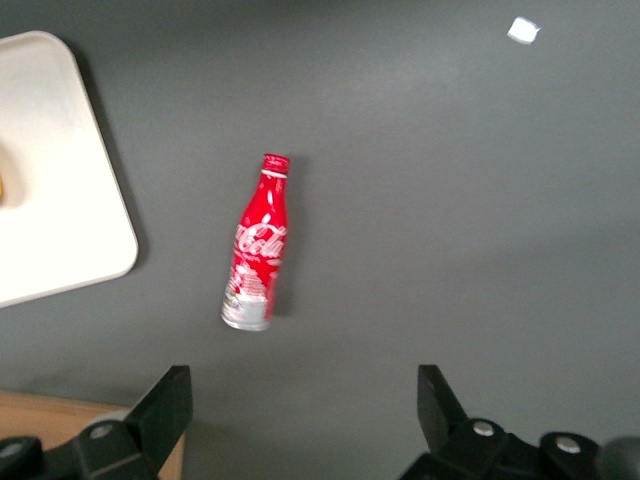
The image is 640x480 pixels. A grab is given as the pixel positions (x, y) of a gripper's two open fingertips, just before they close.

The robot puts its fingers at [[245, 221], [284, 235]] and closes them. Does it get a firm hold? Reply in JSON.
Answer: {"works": false, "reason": "too_narrow"}

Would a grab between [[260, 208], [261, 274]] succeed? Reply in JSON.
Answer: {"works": false, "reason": "too_narrow"}

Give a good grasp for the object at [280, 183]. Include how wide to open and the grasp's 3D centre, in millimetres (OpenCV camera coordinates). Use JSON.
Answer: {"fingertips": [[228, 235], [293, 249]], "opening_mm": 72, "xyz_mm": [-68, 2, 417]}

